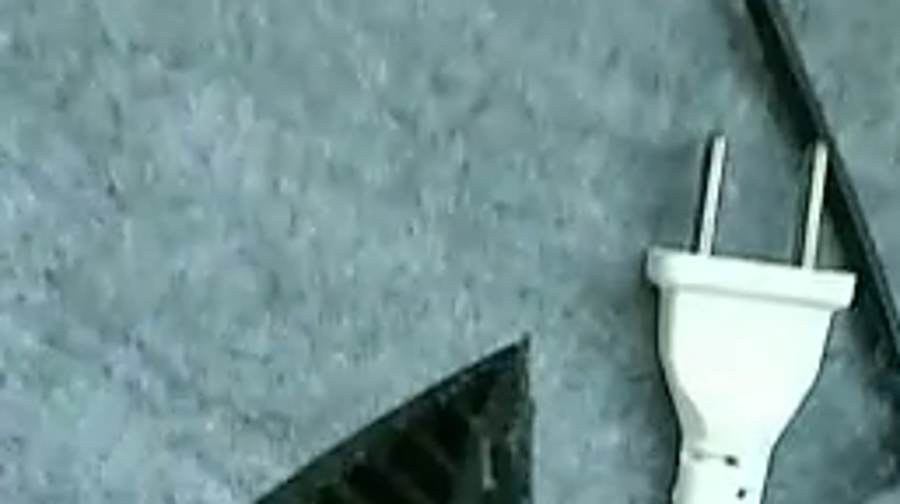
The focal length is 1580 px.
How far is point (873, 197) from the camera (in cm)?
19.5
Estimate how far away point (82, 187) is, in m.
0.182
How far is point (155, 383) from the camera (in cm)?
18.2
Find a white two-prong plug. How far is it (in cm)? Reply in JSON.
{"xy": [744, 320], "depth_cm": 18.0}
